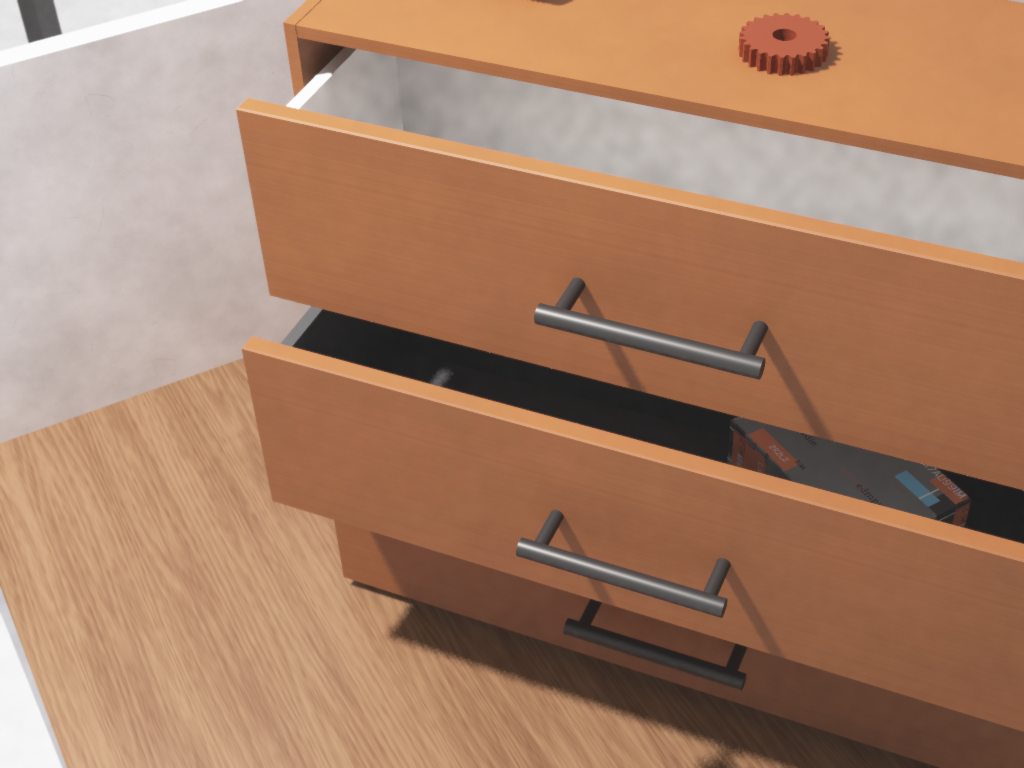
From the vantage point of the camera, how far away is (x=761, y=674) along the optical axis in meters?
0.999

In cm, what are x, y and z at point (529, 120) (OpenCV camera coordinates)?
(1.1, -16.2, 96.2)

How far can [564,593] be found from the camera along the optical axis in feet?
3.377

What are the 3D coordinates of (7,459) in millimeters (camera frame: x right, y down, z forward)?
(-400, 60, 1241)

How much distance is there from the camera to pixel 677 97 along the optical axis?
0.806 metres

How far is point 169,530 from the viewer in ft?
3.860

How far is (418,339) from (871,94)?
389 millimetres

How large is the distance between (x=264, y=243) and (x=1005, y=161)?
0.404 m

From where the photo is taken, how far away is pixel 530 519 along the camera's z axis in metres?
0.895

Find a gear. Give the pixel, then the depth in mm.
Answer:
(783, 44), 820 mm

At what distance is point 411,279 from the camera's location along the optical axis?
862mm

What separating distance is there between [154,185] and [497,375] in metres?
0.319

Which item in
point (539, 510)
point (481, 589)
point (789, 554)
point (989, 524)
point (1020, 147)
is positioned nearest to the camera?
point (1020, 147)

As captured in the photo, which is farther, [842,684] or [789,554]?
[842,684]

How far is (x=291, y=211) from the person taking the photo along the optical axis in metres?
0.866

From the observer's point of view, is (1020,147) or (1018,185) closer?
(1020,147)

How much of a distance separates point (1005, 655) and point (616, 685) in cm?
31.5

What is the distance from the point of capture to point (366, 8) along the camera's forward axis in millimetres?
889
